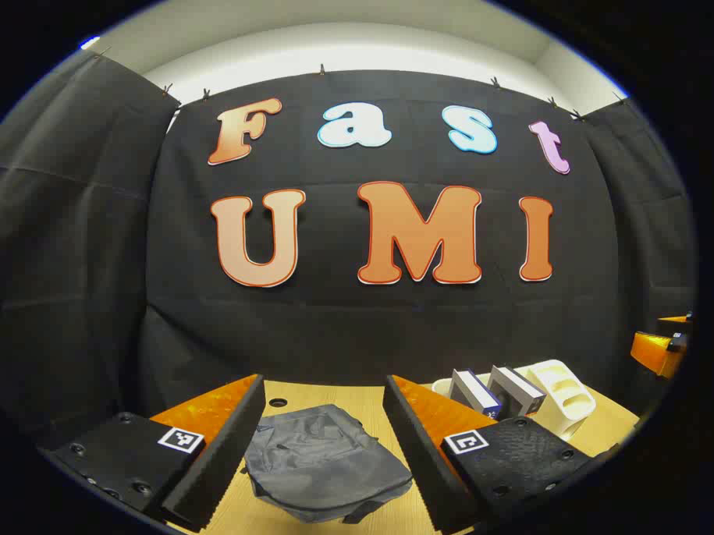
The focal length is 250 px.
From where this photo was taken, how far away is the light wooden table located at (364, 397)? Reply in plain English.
The camera is 67.1 centimeters from the light wooden table located at (364, 397).
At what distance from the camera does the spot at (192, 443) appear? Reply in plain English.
4.8 centimeters or so.
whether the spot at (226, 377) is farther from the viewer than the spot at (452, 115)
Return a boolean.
true
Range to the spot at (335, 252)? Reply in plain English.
The depth is 68.8 centimeters.
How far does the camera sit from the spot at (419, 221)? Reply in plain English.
The camera is 65.3 centimeters from the spot at (419, 221).
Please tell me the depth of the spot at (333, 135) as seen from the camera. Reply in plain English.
64.6 centimeters or so.
